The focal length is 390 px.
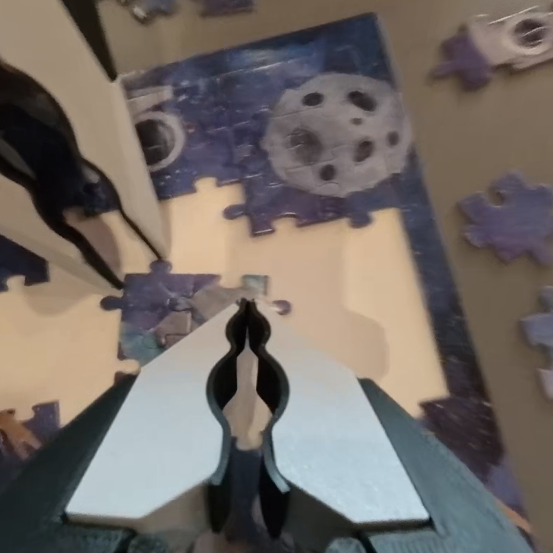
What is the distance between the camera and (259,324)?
0.119 m

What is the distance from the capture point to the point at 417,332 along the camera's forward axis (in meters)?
0.156

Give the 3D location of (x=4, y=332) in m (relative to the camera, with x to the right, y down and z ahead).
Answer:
(-0.122, 0.027, 0.162)

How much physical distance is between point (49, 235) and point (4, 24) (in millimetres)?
62

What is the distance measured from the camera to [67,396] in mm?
151

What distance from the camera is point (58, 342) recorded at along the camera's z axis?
15.9 cm

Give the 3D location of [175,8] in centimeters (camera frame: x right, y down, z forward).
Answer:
(-5.2, -13.0, 21.6)

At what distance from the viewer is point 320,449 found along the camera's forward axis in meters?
0.072

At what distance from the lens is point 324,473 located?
6.7 centimetres

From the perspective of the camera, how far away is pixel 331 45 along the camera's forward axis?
20.4 centimetres

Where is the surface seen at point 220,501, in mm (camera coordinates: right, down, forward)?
(-11, 43, 67)

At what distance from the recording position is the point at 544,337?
0.154 metres

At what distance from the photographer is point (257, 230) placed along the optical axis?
0.174m
